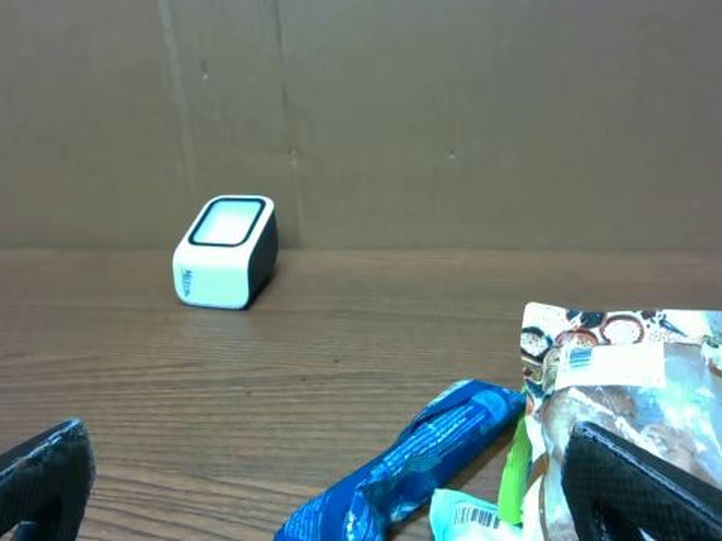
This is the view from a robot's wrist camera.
<question>Range to the point at (253, 475)?
1) 32 centimeters 2) 16 centimeters</question>
<answer>1</answer>
<question>distance from camera to the point at (145, 200)?
1) 67 centimeters 2) 43 centimeters</question>
<answer>1</answer>
<question>how far between the point at (500, 299) and the point at (439, 167)
1) 113 centimeters 2) 18 centimeters 3) 33 centimeters 4) 61 centimeters</question>
<answer>2</answer>
